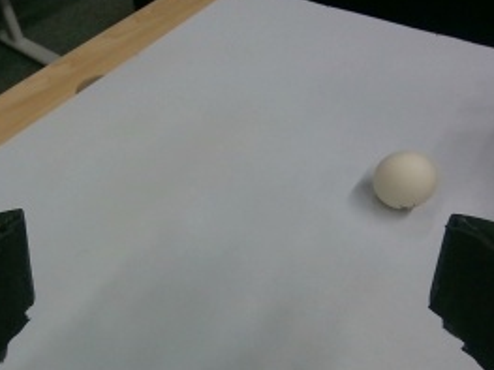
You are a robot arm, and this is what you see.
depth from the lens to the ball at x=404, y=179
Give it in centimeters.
26.5

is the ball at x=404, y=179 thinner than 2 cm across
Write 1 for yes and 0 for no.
0

